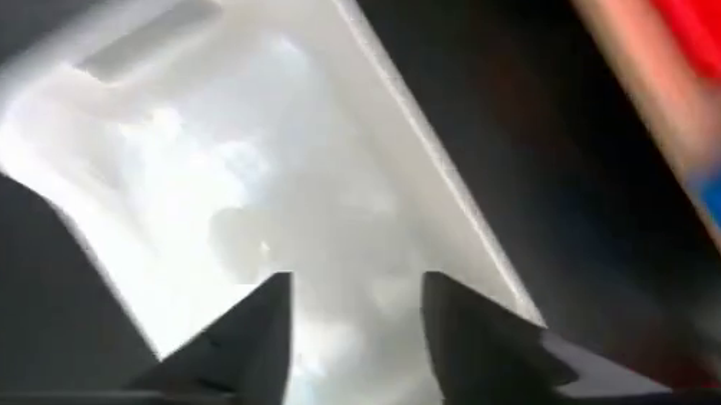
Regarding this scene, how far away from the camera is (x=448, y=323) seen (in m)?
0.089

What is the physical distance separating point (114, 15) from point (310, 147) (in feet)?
0.409

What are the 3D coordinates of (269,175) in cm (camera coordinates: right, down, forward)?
(-4.9, -1.4, 24.7)

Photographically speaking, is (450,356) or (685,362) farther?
(685,362)

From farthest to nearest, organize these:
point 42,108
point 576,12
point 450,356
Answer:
point 576,12 → point 42,108 → point 450,356

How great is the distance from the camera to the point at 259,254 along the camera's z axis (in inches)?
9.64

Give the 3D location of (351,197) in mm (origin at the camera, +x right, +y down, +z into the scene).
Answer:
(-6, -2, 251)

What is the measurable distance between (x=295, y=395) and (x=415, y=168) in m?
0.138

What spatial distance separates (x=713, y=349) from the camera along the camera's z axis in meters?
0.270

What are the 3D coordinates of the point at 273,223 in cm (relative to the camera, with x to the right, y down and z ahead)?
(-4.6, 1.1, 24.6)

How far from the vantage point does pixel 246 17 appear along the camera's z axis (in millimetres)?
247

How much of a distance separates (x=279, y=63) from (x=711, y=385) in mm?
295

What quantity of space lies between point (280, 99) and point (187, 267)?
10.2 cm

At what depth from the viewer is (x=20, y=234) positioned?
23.1cm

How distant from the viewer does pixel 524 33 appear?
264 mm

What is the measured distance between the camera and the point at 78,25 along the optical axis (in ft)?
0.778

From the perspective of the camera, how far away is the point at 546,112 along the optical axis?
10.39 inches

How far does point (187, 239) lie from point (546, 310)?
0.197 metres

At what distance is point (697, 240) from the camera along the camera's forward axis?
10.66 inches

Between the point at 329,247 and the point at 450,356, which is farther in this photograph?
the point at 329,247

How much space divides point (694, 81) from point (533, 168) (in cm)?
7.7

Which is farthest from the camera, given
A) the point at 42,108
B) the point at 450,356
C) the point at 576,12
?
the point at 576,12
